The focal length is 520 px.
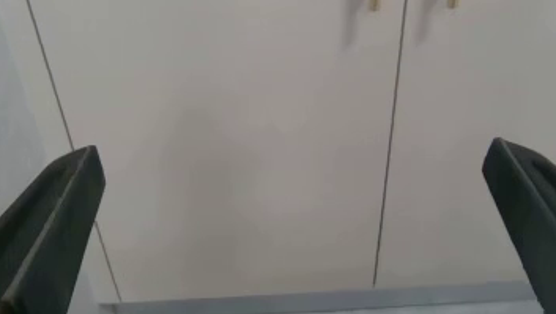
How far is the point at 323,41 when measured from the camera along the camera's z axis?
58.5 centimetres

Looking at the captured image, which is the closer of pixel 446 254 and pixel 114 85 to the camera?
pixel 114 85

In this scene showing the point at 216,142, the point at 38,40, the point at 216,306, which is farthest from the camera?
the point at 216,306

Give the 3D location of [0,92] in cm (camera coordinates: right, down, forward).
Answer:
(-30.0, -7.0, 54.3)

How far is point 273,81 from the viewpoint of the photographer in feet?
1.989

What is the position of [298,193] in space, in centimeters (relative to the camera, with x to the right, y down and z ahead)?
(2.4, 4.9, 69.7)

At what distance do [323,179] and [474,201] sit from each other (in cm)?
22.1

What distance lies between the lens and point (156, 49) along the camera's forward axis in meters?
0.574

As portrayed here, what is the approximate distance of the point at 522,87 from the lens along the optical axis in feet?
2.096

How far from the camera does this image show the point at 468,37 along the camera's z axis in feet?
1.959

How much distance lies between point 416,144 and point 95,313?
0.545 meters

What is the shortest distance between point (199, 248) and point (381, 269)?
0.282 metres

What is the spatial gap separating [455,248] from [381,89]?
0.995 feet

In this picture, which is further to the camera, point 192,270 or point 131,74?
point 192,270

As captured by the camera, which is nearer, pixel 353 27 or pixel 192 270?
pixel 353 27

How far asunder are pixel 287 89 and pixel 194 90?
0.109 metres

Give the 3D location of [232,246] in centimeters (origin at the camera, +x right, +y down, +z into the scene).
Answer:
(-7.0, 13.0, 74.0)

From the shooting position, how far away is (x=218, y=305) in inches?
33.99

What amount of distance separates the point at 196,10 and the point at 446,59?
290mm

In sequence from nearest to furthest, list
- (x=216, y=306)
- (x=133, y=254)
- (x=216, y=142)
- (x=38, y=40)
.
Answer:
(x=38, y=40) → (x=216, y=142) → (x=133, y=254) → (x=216, y=306)

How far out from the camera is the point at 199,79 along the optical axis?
23.53 inches

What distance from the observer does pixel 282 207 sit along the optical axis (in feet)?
2.325

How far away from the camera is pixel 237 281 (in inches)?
30.66
